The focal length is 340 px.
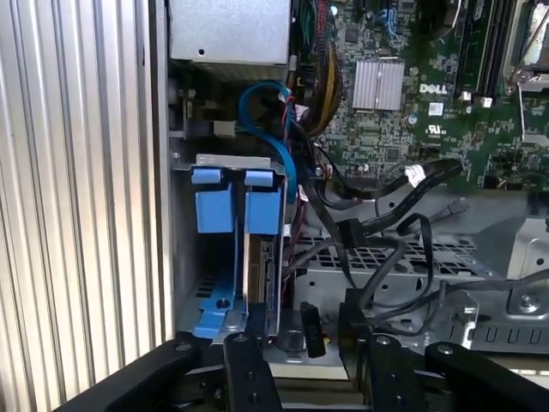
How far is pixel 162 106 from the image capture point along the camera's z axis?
0.593ft

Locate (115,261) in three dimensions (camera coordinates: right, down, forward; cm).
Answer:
(-18.2, 5.8, 38.5)

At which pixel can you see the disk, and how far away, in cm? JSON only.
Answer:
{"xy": [260, 282], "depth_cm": 22.5}

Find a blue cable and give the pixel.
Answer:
(288,163)

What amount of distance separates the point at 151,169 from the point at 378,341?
31.1 centimetres

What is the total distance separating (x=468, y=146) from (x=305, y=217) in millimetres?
175

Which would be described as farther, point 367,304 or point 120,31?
point 120,31

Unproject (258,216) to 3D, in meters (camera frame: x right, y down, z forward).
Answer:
(-0.010, 0.004, 0.209)

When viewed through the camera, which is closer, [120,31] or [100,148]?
[120,31]

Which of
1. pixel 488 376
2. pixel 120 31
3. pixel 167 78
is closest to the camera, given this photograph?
pixel 488 376

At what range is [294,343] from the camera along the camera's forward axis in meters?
0.240

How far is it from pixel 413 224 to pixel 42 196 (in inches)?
15.70

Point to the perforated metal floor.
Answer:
(402,257)

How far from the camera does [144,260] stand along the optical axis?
0.384 meters

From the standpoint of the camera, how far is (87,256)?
384 millimetres

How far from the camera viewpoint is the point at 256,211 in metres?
0.208

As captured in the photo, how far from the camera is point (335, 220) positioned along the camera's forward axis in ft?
1.185

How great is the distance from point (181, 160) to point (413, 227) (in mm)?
251

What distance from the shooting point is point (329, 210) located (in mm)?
351

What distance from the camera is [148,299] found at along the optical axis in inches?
15.59

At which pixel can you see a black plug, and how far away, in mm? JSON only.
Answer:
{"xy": [348, 232], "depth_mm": 162}
